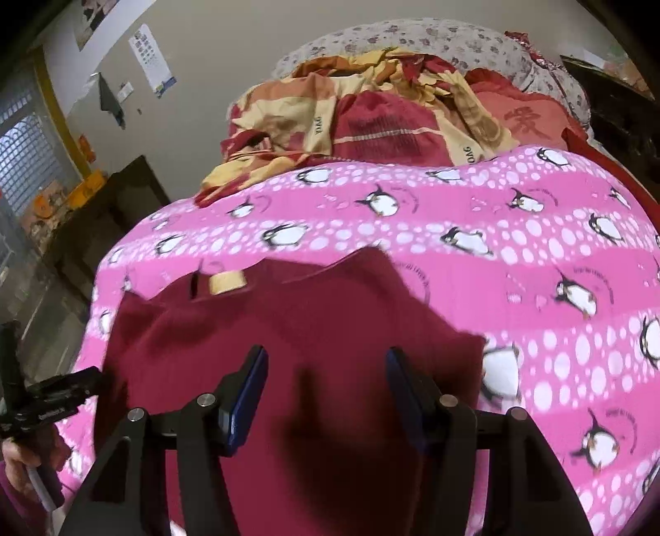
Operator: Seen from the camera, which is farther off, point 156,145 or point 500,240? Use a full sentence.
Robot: Of the two, point 156,145 and point 500,240, the farther is point 156,145.
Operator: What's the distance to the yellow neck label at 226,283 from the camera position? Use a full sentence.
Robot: The yellow neck label at 226,283 lies at roughly 22.4cm from the camera.
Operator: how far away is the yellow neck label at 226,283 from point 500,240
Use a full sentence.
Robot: Measured point to point, point 500,240 and the yellow neck label at 226,283 are 27.1cm apart.
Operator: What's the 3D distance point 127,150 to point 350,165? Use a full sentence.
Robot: Going straight from point 127,150 to point 350,165 covers 183.0cm.
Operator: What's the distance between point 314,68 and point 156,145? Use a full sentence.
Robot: As the crow flies, point 314,68 to point 156,145 is 127.5cm.
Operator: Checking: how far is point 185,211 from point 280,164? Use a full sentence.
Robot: From point 185,211 to point 280,164 it is 19.8cm.
